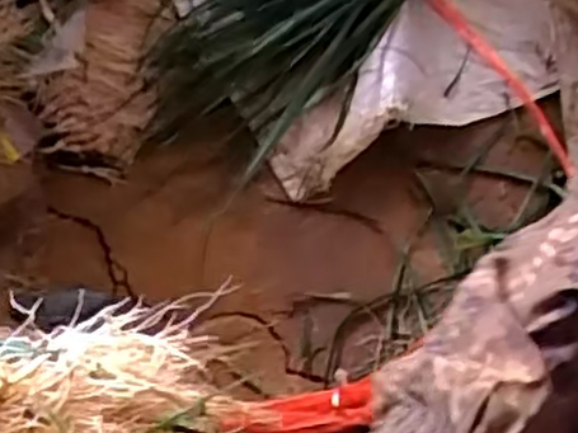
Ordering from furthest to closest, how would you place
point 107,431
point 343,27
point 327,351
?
point 343,27 → point 327,351 → point 107,431

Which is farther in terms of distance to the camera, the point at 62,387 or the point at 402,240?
the point at 402,240

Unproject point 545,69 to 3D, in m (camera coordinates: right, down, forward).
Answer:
(0.268, -0.154, 0.898)

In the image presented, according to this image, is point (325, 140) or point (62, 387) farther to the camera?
point (325, 140)

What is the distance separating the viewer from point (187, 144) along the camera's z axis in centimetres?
90.7

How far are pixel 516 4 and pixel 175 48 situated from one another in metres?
0.37

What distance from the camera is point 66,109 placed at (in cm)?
86.3

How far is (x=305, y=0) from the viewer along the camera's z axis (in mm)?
895

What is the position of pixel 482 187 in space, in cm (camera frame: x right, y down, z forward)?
(19.3, -2.9, 86.8)

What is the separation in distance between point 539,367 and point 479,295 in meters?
0.05

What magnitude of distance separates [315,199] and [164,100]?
193mm

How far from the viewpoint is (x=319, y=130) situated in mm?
888

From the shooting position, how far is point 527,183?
86.4cm

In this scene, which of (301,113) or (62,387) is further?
(301,113)

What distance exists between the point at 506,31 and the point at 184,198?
15.10 inches

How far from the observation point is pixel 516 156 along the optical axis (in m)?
0.87

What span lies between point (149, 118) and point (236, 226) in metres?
0.15

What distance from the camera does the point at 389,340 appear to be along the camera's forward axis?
81.5 centimetres

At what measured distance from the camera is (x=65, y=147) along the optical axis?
2.889 ft

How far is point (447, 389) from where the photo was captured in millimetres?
374

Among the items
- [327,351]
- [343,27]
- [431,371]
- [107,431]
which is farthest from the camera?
[343,27]

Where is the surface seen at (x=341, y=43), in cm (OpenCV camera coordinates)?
(5.5, -18.3, 90.9)

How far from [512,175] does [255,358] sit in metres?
0.31
